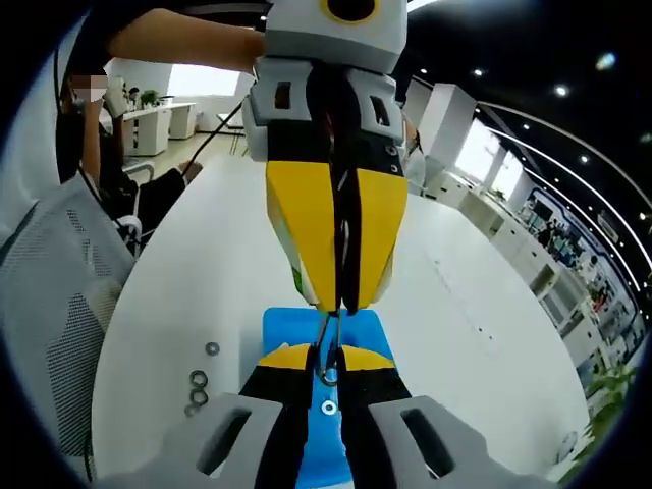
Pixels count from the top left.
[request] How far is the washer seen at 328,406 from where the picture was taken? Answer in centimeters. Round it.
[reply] Approx. 17 centimeters
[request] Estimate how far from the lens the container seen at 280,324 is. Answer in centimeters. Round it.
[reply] Approx. 20 centimeters
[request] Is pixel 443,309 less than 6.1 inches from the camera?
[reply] No
